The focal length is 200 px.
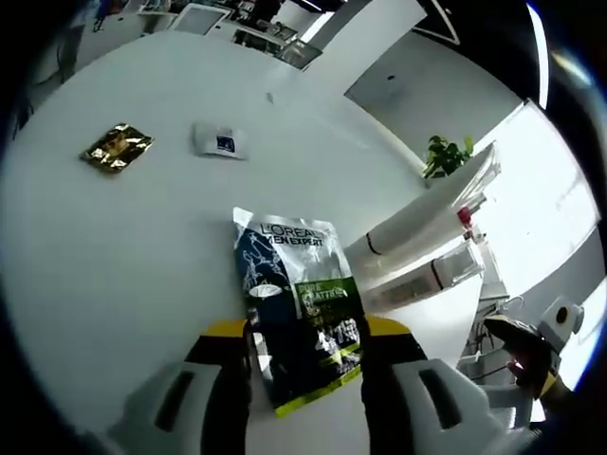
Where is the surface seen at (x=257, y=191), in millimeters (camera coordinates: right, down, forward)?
(-48, -34, 187)

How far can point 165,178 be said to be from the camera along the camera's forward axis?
0.438ft

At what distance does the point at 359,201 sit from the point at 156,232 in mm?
266

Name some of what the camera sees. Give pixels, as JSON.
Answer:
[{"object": "window", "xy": [555, 199]}, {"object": "gold packet", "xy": [115, 147]}, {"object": "white table", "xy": [114, 246]}]

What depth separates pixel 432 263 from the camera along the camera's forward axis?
147mm

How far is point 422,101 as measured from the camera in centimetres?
205.5

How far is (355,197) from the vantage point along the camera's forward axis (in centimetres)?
29.5

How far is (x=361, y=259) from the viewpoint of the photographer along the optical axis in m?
0.204

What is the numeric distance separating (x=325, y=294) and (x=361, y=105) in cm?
350.2

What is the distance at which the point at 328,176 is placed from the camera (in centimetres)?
28.1

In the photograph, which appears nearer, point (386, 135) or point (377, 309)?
point (377, 309)

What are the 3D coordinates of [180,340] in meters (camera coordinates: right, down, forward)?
(-0.076, 0.068, 0.088)

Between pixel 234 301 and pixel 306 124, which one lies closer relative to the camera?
pixel 234 301

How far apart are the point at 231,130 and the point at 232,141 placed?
2.4 cm

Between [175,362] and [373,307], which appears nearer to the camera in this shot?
[175,362]

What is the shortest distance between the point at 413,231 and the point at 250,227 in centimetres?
14.2

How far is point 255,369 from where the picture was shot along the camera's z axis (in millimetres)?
103

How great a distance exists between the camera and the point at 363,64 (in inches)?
78.99
